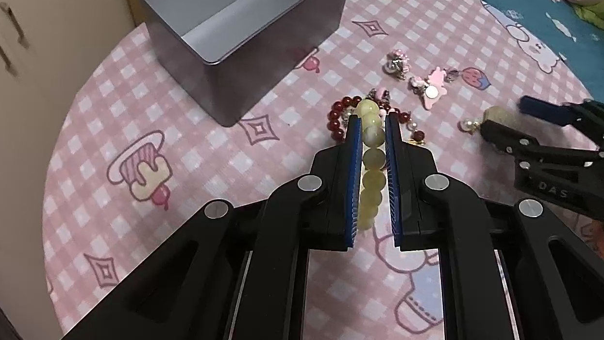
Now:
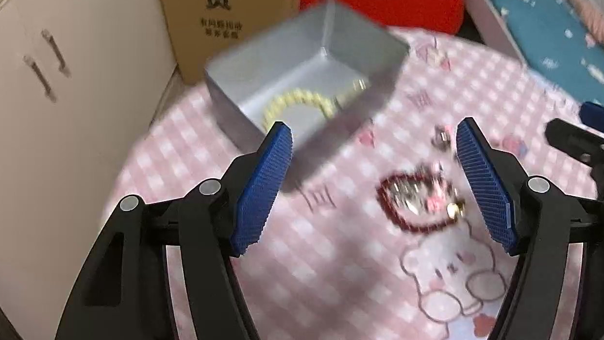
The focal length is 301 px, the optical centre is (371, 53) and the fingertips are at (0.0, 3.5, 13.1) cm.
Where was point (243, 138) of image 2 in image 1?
[183, 70]
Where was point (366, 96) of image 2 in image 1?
[308, 20]
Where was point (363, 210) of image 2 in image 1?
[308, 141]
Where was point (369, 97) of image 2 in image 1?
[314, 22]
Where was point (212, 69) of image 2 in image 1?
out of view
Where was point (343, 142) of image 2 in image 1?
[288, 71]
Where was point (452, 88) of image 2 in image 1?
[406, 17]
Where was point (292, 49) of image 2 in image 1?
out of view
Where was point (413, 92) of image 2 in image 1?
[364, 20]
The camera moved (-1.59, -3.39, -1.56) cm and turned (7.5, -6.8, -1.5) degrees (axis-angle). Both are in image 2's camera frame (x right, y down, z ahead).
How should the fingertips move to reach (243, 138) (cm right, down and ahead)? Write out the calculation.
Match in image 1: (183, 70)
Lens distortion: too large to triangulate
Depth ≈ 19.3 cm
Right of the camera ≈ -9.0 cm
Down from the camera ≈ 6.0 cm
Offset = (right, down, depth) - fingertips = (-9.0, 6.0, 19.3) - (0.0, 3.5, 13.1) = (-9.0, 2.5, 6.2) cm
Between the fingers? no
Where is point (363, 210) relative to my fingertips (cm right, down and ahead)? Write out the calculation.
Match in image 1: (308, 141)
Lens distortion: too large to triangulate
Depth ≈ 20.5 cm
Right of the camera ≈ -0.6 cm
Down from the camera ≈ 11.8 cm
Offset = (right, down, depth) - fingertips = (-0.6, 11.8, 20.5) - (0.0, 3.5, 13.1) = (-0.6, 8.3, 7.4) cm
Between the fingers? no
